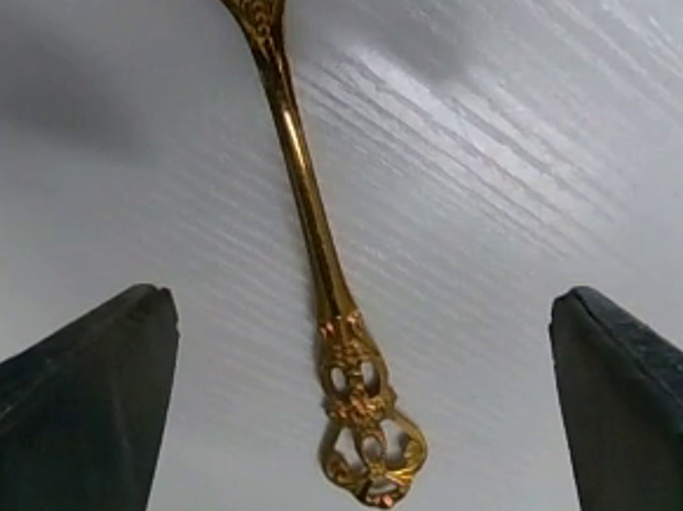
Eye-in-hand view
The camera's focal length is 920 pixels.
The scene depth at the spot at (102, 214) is 6.9 inches.
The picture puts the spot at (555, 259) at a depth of 7.7 inches.
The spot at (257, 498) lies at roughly 9.1 inches from the camera.
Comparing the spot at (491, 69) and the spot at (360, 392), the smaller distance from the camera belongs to the spot at (491, 69).
